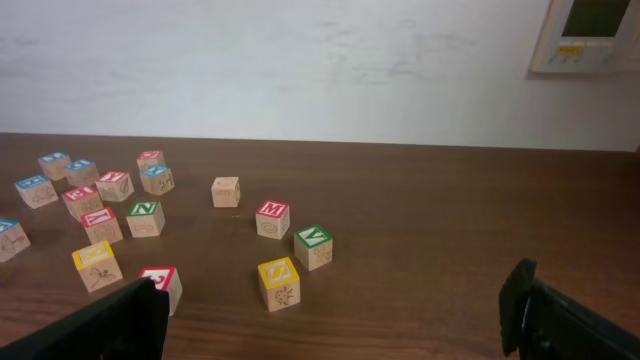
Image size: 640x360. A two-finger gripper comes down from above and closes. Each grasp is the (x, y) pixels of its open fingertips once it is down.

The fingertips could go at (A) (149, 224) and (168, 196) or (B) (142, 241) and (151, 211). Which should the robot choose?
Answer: B

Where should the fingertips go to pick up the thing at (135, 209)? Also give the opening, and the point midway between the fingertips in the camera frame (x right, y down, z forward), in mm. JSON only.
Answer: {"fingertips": [[144, 242], [165, 210]], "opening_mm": 62, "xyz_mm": [-192, 55, 384]}

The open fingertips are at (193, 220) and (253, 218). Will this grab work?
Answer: No

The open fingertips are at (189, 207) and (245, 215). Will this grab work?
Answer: No

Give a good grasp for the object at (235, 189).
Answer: [[209, 198], [247, 198]]

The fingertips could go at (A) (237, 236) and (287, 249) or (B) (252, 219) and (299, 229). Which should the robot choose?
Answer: B

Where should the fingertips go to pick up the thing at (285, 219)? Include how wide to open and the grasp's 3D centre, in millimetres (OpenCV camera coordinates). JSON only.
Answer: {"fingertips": [[254, 220], [294, 230]], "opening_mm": 53, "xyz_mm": [-51, 55, 386]}

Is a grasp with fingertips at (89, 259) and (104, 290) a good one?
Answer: Yes

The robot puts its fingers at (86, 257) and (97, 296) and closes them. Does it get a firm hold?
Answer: Yes

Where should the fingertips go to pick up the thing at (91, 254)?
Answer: [[69, 285], [129, 260]]

